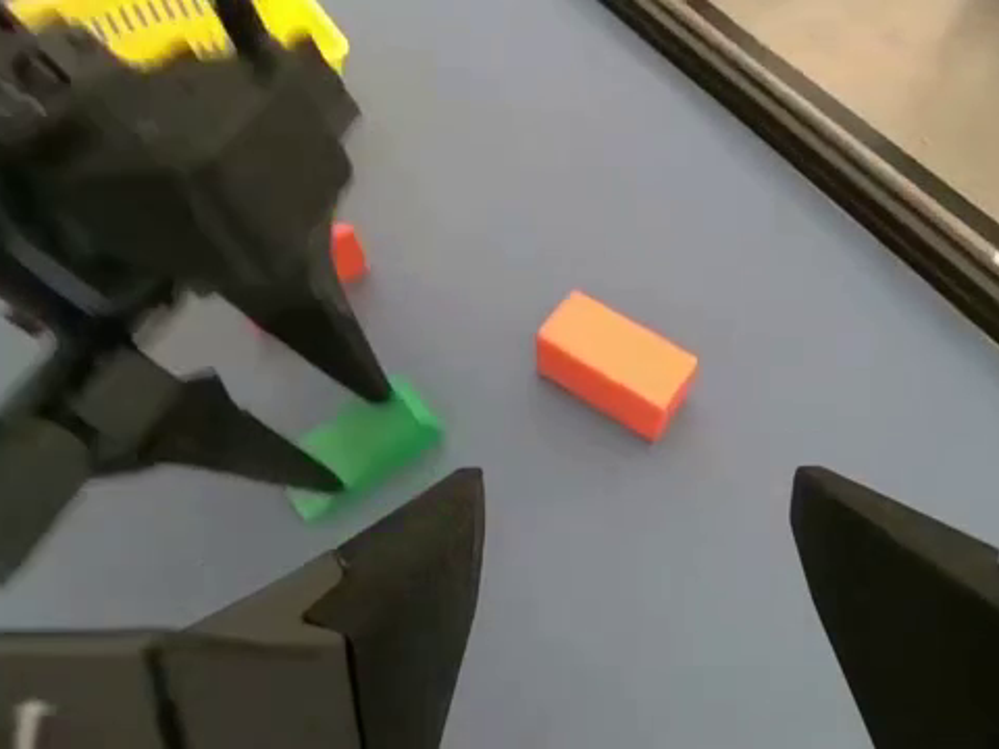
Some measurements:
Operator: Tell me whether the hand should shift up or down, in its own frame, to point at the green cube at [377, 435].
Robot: down
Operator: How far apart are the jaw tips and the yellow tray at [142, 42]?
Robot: around 39.1 cm
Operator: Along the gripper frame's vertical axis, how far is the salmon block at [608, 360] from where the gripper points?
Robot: down by 3.0 cm
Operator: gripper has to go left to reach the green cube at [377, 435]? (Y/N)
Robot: Y
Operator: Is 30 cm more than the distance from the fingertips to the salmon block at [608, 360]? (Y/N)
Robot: Y
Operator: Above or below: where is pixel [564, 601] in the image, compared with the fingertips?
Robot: below
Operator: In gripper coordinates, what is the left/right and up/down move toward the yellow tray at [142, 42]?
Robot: left by 23.7 cm; up by 9.8 cm
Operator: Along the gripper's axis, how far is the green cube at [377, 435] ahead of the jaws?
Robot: around 14.3 cm
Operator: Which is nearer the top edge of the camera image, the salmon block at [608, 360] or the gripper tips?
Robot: the salmon block at [608, 360]
